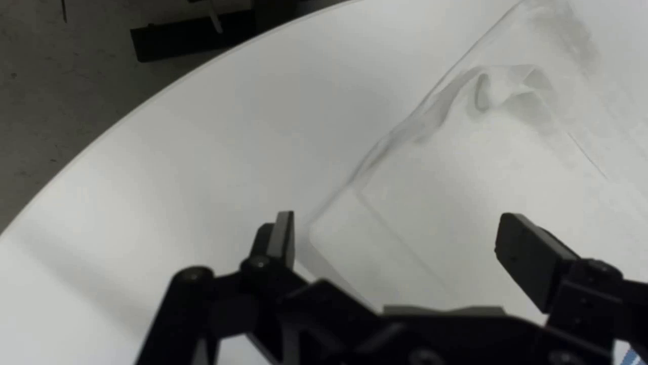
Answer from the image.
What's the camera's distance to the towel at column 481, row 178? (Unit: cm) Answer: 25.1 cm
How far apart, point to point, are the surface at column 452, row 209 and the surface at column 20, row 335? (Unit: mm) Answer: 278 mm
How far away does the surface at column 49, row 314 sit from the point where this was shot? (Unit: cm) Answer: 22.2 cm
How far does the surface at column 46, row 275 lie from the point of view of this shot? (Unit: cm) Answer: 21.8 cm
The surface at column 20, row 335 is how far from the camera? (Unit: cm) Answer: 22.1 cm
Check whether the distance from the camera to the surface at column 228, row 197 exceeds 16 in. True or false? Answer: false
